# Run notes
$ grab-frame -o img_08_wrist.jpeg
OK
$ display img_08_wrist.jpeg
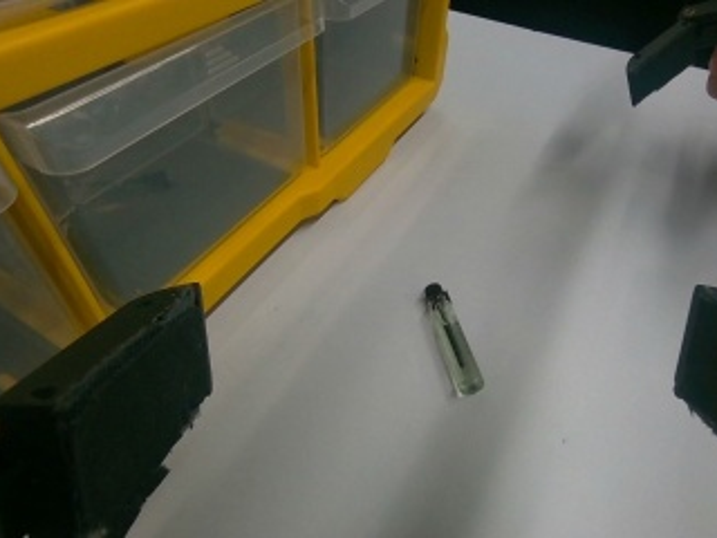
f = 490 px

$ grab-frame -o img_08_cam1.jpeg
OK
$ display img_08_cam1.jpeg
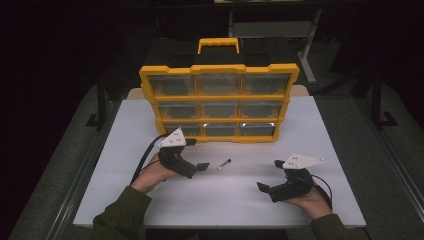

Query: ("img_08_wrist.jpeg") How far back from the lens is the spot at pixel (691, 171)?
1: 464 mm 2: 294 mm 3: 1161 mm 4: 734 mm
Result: 2
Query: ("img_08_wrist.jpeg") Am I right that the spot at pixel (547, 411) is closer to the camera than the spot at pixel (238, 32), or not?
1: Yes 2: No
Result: 2
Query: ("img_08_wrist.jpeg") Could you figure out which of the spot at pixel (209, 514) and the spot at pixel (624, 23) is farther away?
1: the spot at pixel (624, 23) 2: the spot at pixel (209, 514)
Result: 1
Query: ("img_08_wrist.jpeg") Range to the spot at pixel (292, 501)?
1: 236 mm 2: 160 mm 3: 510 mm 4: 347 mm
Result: 2
